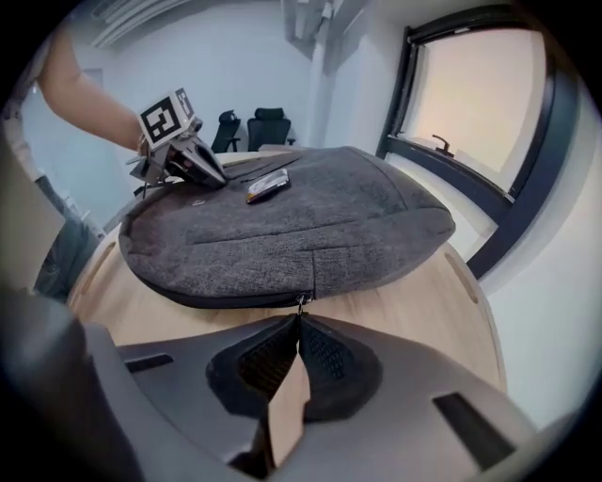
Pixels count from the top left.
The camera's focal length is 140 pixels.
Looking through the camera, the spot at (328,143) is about 119 centimeters away.
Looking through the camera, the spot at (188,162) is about 17 centimeters away.
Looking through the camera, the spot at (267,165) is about 24 centimeters away.
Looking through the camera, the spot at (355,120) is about 70 centimeters away.
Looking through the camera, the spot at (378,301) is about 15 centimeters away.
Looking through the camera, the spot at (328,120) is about 116 centimeters away.
